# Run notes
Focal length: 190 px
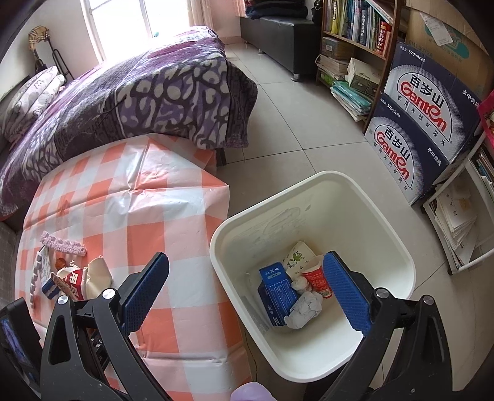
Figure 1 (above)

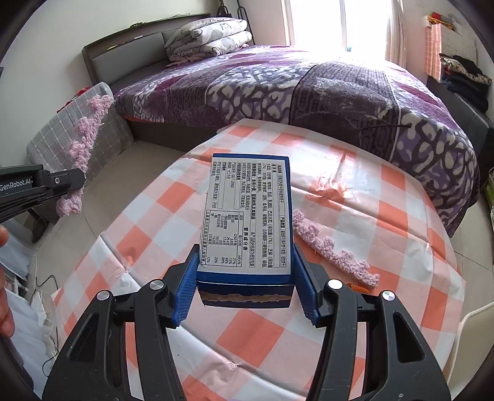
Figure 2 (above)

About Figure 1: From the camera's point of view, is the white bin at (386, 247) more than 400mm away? no
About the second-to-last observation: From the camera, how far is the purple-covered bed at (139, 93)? 336mm
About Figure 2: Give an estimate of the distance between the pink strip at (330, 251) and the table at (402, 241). 114mm
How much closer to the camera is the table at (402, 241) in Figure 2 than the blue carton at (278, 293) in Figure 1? 181mm
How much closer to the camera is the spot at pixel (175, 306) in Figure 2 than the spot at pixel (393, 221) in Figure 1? 417mm
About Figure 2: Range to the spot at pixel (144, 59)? 1126mm
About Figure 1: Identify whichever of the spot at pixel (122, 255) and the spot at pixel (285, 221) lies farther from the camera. the spot at pixel (285, 221)
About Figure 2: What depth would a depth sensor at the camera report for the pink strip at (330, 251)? 208mm
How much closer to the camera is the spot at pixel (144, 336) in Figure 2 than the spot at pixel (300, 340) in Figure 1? 220mm
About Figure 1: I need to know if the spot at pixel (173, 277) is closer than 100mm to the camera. no
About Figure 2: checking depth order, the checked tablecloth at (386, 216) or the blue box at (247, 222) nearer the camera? the blue box
